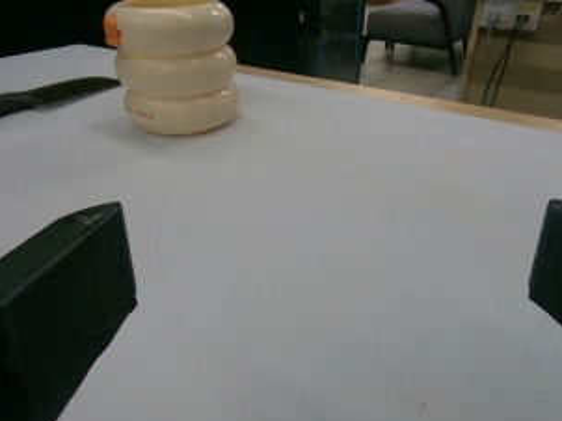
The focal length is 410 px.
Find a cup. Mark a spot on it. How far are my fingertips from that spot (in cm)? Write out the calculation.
Where the fingertips would meet: pixel (334, 246), depth ≈ 11.2 cm
Cup: pixel (173, 75), depth ≈ 31.7 cm
Ahead = object depth − fingertip depth = 31.7 − 11.2 = 20.5 cm
Right of the fingertips ≈ -11.0 cm
Down from the fingertips ≈ -12.3 cm
Total distance = √(ahead² + right² + down²) = √(20.5² + (-11.0)² + (-12.3)²) = 26.3 cm
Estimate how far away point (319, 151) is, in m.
0.329
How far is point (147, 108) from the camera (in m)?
0.335
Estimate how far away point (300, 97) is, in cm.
44.6
